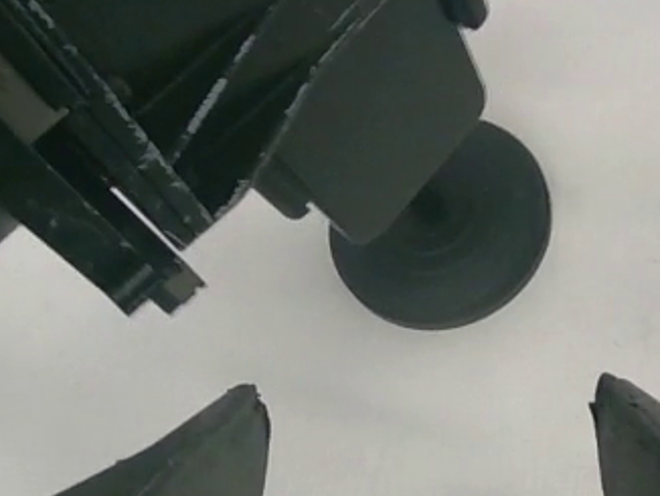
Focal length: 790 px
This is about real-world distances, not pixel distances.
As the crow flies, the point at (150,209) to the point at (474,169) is 9 inches.
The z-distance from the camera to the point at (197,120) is 7 inches.
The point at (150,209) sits 7 inches from the camera.
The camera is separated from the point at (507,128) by 16 inches.
